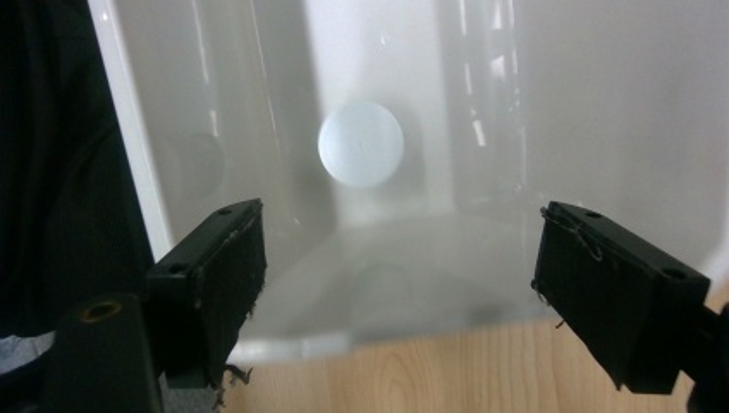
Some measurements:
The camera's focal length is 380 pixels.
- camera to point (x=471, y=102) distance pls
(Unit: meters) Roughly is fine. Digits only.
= 0.23
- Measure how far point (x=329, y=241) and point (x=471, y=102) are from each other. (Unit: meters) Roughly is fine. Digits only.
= 0.12
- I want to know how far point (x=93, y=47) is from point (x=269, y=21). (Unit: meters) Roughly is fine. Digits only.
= 0.13
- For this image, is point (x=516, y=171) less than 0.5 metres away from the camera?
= yep
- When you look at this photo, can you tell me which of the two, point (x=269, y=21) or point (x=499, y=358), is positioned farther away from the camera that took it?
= point (x=499, y=358)
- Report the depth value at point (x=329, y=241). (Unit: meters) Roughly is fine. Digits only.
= 0.24
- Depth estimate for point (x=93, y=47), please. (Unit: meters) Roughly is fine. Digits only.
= 0.25
